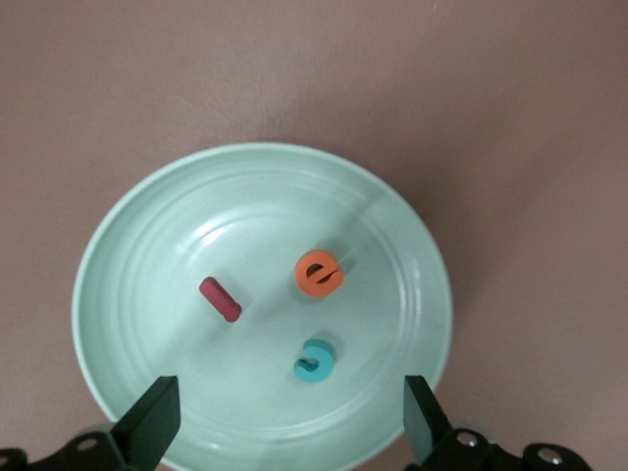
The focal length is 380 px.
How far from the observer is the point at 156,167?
202 millimetres

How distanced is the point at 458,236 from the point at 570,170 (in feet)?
0.25

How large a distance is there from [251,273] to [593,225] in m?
0.20

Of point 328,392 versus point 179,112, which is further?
point 328,392

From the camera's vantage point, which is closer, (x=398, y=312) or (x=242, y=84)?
(x=242, y=84)

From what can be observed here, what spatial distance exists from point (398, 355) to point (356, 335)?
0.03 m

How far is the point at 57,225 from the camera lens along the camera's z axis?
0.20 meters

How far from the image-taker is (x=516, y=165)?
216 millimetres

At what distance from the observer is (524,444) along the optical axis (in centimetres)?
25.7

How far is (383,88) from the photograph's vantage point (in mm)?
202

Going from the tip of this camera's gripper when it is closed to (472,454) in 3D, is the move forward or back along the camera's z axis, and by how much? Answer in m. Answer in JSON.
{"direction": "back", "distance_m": 0.067}

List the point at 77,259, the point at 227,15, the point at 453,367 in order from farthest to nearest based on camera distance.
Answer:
1. the point at 453,367
2. the point at 77,259
3. the point at 227,15

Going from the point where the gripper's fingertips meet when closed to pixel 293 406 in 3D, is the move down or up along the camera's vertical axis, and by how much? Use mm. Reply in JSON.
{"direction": "down", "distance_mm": 38}

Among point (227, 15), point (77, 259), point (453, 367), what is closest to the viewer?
point (227, 15)

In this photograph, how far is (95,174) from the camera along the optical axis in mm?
200

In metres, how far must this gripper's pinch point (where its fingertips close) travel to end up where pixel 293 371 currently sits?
0.06

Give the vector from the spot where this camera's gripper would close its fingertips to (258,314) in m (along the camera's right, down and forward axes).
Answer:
(-0.023, -0.020, 0.051)

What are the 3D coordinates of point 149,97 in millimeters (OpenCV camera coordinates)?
(-86, -73, 194)

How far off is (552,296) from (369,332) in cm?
11.9

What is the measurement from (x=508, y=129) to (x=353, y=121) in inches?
3.46

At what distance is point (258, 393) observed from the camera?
224 millimetres

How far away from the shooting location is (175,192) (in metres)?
0.19

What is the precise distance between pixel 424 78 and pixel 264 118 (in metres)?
0.09

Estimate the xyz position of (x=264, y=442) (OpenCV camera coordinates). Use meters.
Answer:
(-0.032, 0.122, 0.227)

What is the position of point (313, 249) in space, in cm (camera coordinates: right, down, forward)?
(-0.2, 0.5, 20.9)

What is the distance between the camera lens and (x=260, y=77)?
0.643 ft
